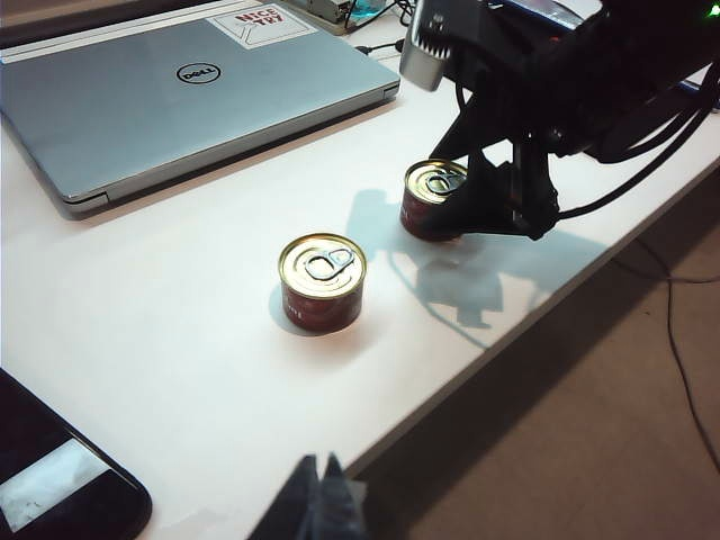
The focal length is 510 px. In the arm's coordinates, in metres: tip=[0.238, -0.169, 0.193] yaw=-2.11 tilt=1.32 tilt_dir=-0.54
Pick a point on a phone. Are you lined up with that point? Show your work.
Phone: at (63, 489)
Going straight down, the gripper lands: below the picture
Error right in the picture ≈ -0.131 m
Error up in the picture ≈ 0.058 m
Picture right, in the arm's axes = (cos(yaw), sin(yaw)) = (cos(-2.11), sin(-2.11)) = (-0.513, -0.858)
Picture up, in the arm's axes = (-sin(yaw), cos(yaw)) = (0.858, -0.513)
Move = error right * picture right + error up * picture up = -0.131 * (-0.513, -0.858) + 0.058 * (0.858, -0.513) = (0.117, 0.083) m
Goal = tip + move = (0.238, -0.169) + (0.117, 0.083) = (0.355, -0.086) m
Distance to move = sqrt(0.117^2 + 0.083^2) = 0.143 m
Lined up (within 0.02 m)? 0.143 >= 0.02, so no
